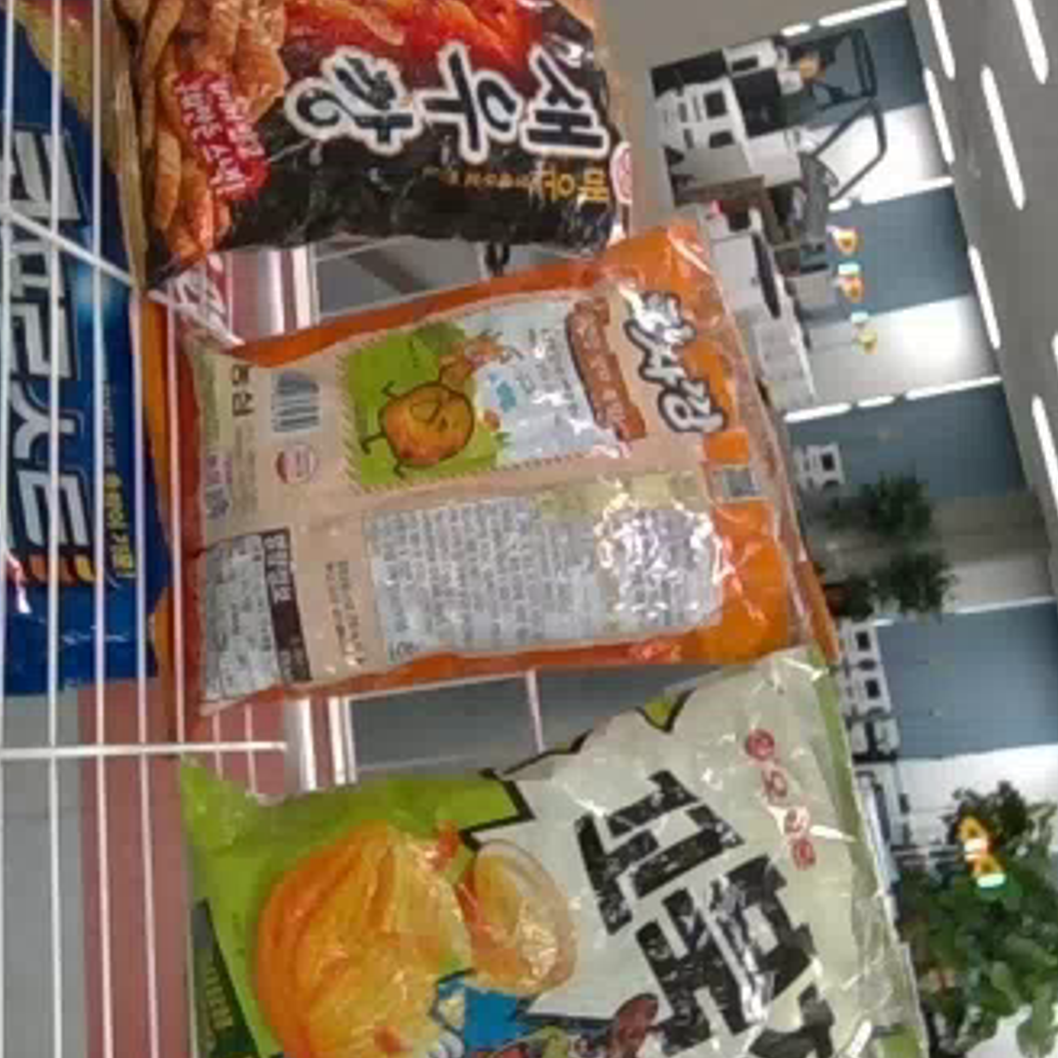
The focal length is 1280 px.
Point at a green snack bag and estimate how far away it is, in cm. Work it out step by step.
Pixel: (614, 933)
Endpoints: (198, 987), (877, 885)
Apparent span = sqrt((877 - 198)^2 + (987 - 885)^2) = 687 px
Real span: about 21.2 cm
Depth = focal length * real span / apparent span = 1280 * 21.2 / 687 = 39.5 cm
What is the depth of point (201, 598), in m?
0.434
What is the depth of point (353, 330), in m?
0.465
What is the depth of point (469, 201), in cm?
48.3
